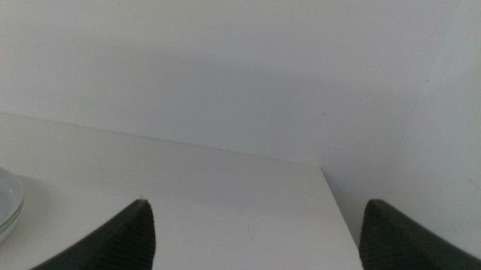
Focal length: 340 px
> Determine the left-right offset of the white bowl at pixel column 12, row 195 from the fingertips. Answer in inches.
left: 11.4
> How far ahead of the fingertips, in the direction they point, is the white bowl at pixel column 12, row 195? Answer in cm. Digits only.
26.6
